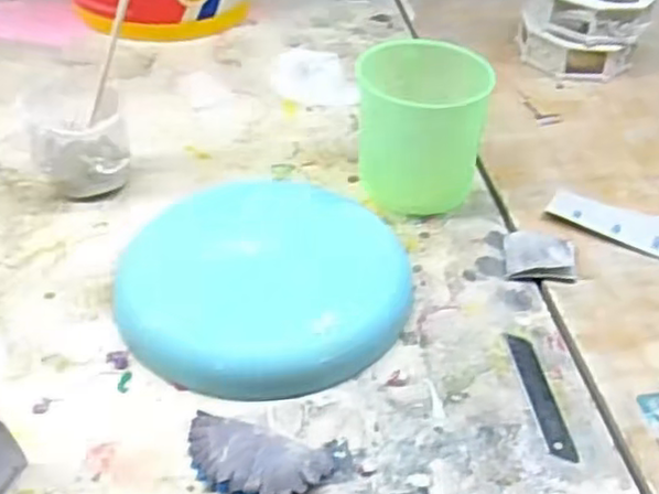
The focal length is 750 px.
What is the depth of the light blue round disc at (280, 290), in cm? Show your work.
Edge pixels: (113, 290), (412, 290)
Physical size ≈ 19.3 cm
Size in the image = 412 - 113 = 299 px
Depth = focal length · physical size / size in the image = 750 · 19.3 / 299 = 48.4 cm
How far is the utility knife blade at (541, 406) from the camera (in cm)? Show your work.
Edge pixels: (515, 335), (567, 462)
Physical size ≈ 8.3 cm
Size in the image = √((567 - 515)² + (462 - 335)²) = 137 px
Depth = focal length · physical size / size in the image = 750 · 8.3 / 137 = 45.4 cm
